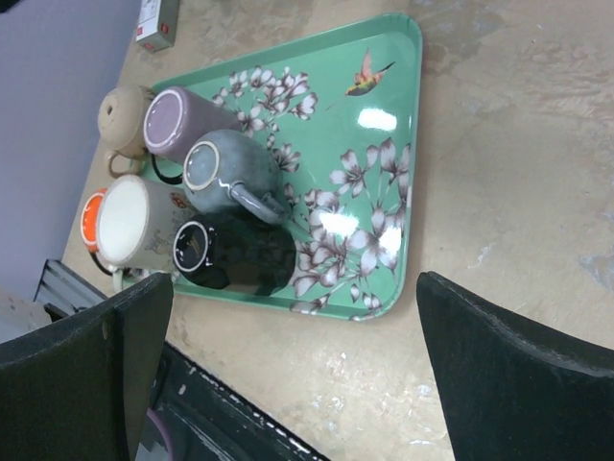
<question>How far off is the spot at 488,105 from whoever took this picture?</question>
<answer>0.372 m.</answer>
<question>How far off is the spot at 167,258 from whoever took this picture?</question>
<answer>0.466 m.</answer>
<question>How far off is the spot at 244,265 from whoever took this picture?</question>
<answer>0.397 m.</answer>
